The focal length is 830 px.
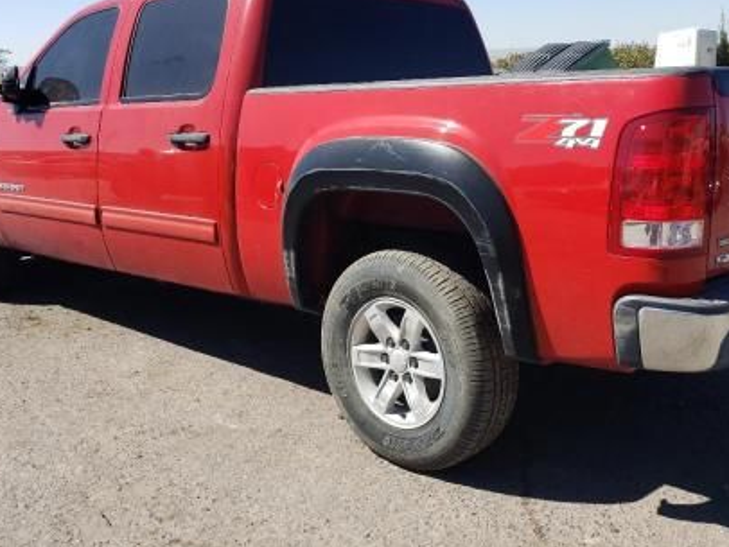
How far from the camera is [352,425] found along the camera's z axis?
337 cm

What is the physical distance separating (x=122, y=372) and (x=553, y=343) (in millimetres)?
2477

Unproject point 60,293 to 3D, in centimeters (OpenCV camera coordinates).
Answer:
(-213, 13, 596)

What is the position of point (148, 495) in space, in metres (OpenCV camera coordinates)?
(-0.77, 0.79, 3.06)

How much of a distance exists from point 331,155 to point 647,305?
1300 mm

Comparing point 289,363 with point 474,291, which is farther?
point 289,363

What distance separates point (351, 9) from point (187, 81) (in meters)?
0.89

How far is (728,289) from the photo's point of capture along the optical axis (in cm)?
252

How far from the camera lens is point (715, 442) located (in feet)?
11.1

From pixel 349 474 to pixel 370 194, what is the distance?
1.11 meters

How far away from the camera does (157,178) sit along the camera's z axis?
396cm

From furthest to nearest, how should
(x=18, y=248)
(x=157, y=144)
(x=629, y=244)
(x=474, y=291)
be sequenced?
(x=18, y=248) > (x=157, y=144) > (x=474, y=291) > (x=629, y=244)

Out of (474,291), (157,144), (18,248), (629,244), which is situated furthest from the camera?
(18,248)

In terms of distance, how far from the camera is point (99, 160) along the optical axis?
432cm

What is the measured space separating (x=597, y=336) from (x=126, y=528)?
167 centimetres

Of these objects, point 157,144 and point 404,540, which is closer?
point 404,540

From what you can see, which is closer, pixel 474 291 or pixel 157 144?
pixel 474 291

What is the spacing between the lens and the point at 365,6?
4173 mm

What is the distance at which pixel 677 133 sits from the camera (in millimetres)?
2306

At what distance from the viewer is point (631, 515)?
2.85 meters

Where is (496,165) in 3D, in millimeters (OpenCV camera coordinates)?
(428, -350, 2660)

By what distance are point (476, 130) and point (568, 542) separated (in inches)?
53.7

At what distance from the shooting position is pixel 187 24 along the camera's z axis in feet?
13.0
